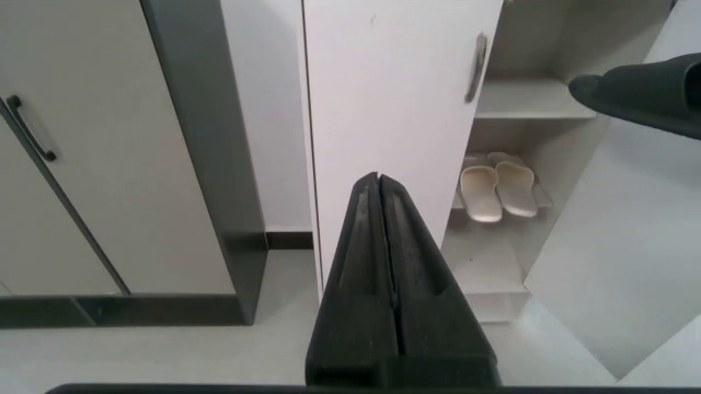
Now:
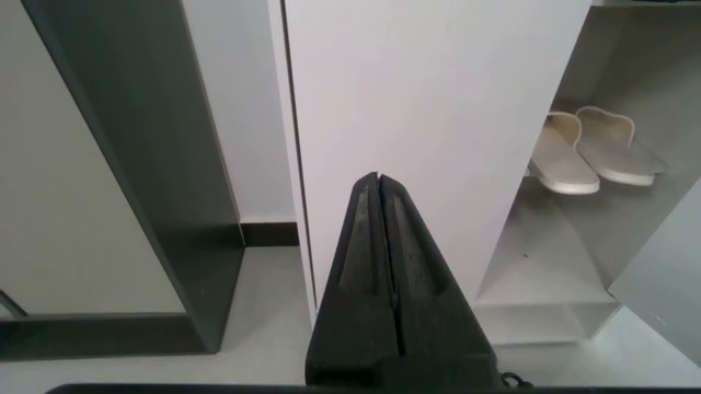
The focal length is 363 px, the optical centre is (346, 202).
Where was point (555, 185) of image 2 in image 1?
[473, 216]
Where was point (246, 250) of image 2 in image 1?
[269, 252]
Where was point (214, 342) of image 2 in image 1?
[250, 317]
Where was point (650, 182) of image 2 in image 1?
[534, 214]
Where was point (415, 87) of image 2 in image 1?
[383, 165]
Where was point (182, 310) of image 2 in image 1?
[233, 292]
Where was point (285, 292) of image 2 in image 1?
[299, 283]
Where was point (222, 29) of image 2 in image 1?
[262, 102]
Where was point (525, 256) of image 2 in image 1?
[470, 260]
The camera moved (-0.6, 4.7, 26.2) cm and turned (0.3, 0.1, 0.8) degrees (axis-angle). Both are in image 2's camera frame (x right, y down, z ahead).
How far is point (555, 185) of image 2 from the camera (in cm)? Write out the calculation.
Same point in image 1: (473, 216)
Lens distortion: small
Without the rotation = (473, 216) rotated by (-0.3, -0.1, -0.8) degrees = (473, 216)
Parallax in x = 473 - 555 = -82 px
Pixels from centre = 473 - 346 = 127 px
Depth = (focal length * move right - pixels from centre * move ahead) / parallax = (363 * (-0.6) - 127 * 26.2) / (-82) = (-217.8 - 3327.4) / (-82) = -3545.2 / (-82) = 43.2 cm
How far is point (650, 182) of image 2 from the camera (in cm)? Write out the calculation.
Same point in image 1: (534, 214)
Lens distortion: small
Without the rotation = (534, 214) rotated by (-0.3, -0.1, -0.8) degrees = (533, 213)
Parallax in x = 533 - 650 = -117 px
Pixels from centre = 533 - 346 = 187 px
Depth = (focal length * move right - pixels from centre * move ahead) / parallax = (363 * (-0.6) - 187 * 26.2) / (-117) = (-217.8 - 4899.4) / (-117) = -5117.2 / (-117) = 43.7 cm
